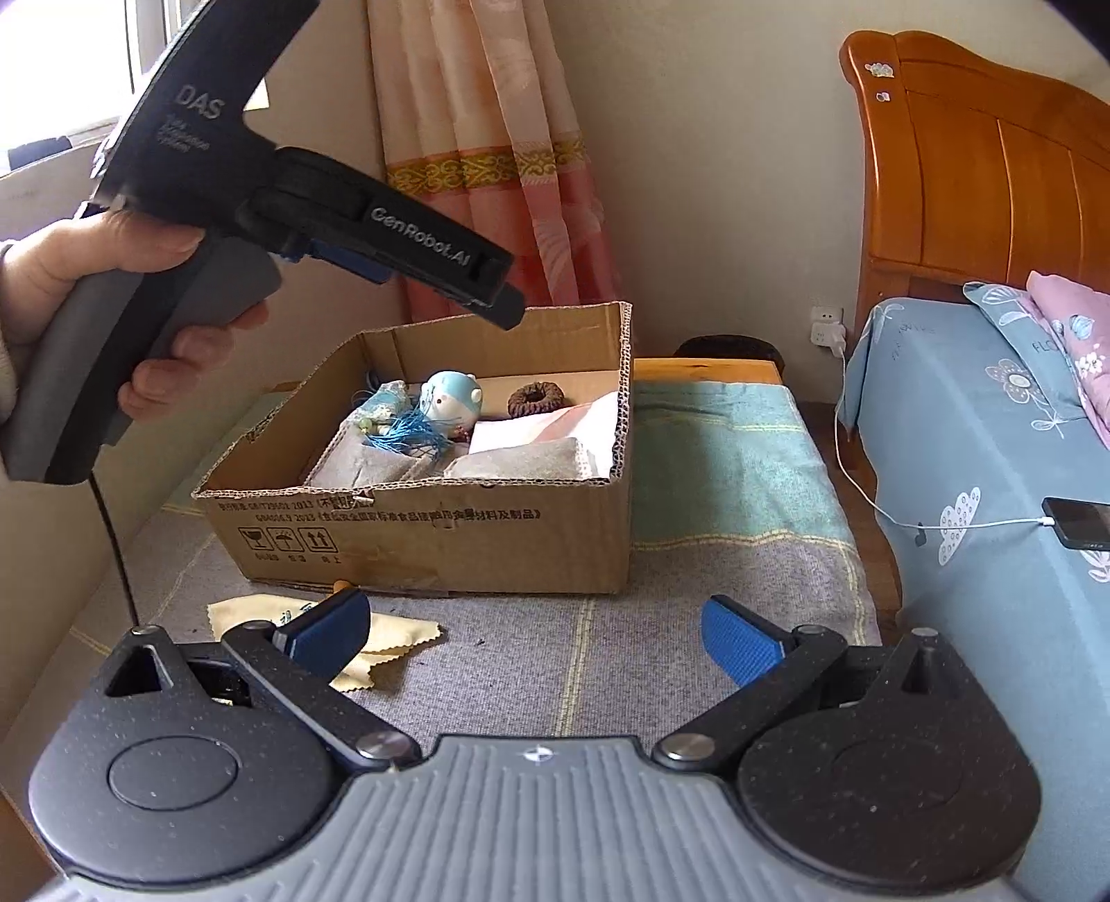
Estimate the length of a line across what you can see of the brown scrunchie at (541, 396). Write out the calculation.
Physical size ≈ 4.2 cm
Edges: (507, 403), (562, 393)
Apparent size = √((562 - 507)² + (403 - 393)²) = 56 px
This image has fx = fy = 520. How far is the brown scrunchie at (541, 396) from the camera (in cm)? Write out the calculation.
Depth = focal length × physical size / apparent size = 520 × 4.2 / 56 = 39.0 cm
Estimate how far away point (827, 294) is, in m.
1.056
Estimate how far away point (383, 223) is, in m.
0.144
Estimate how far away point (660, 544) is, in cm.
28.5
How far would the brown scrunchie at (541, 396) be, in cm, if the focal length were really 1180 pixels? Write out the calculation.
Depth = focal length × physical size / apparent size = 1180 × 4.2 / 56 = 88.5 cm
